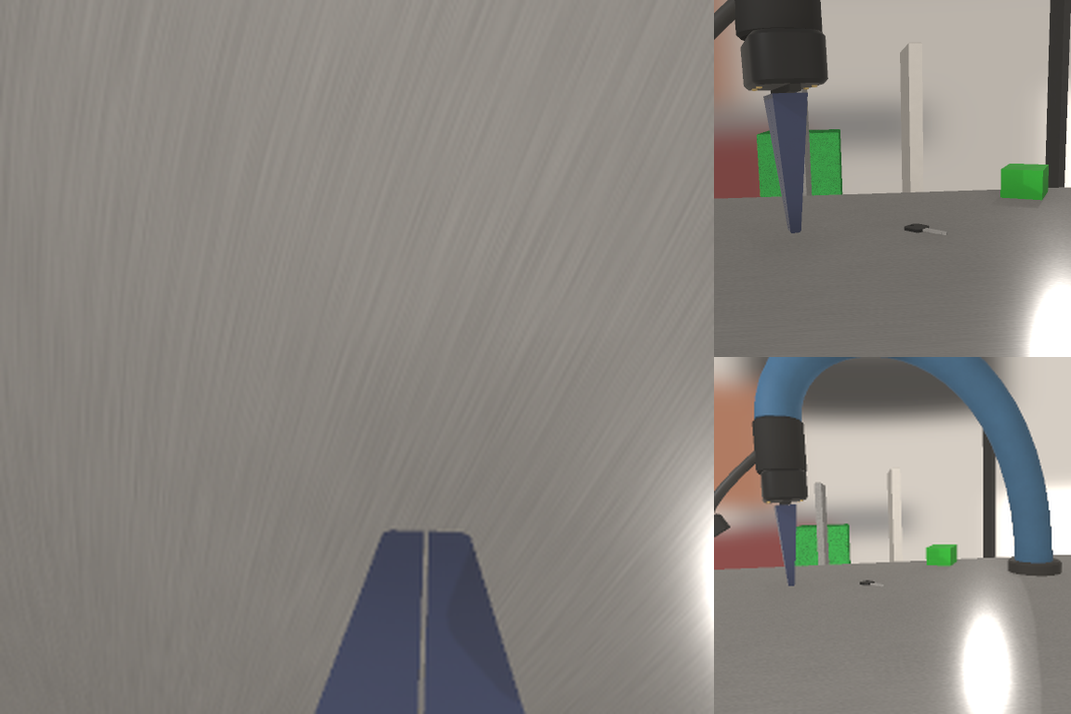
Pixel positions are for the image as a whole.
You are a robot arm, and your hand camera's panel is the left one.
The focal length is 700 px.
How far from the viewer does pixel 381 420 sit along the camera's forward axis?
0.115m

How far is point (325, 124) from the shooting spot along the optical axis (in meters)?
0.089

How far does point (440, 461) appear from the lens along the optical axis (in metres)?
0.119

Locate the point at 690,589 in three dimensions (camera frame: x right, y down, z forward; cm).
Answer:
(7.0, 5.1, 13.2)

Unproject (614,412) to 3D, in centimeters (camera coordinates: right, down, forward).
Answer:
(4.2, 0.9, 10.8)

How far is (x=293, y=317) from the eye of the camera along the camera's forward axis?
10.6cm

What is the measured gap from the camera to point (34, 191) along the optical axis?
100 millimetres

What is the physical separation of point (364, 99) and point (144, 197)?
3.6 cm

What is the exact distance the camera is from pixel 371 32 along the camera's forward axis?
81mm

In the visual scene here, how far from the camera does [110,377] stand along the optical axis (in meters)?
0.118

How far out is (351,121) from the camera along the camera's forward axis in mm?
88

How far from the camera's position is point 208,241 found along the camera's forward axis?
101 millimetres

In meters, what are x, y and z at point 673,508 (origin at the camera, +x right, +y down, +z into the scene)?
(0.059, 0.029, 0.119)
